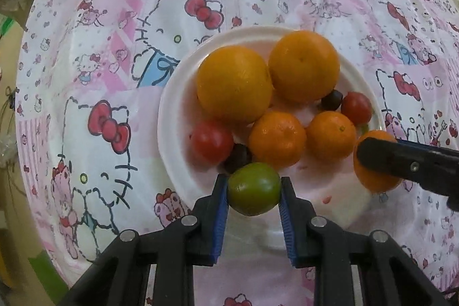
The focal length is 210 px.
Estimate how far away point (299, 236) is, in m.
0.073
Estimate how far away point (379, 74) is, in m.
0.200
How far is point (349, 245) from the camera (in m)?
0.066
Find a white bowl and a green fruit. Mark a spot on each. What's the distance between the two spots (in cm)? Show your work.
White bowl: pixel (338, 197), depth ≈ 15.6 cm
Green fruit: pixel (254, 187), depth ≈ 10.4 cm
Gap in the image plane ≈ 7.5 cm
Depth gap = 15.6 − 10.4 = 5.2 cm
Distance = √(gap in the image plane² + depth gap²) = √(7.5² + 5.2²) = 9.1 cm
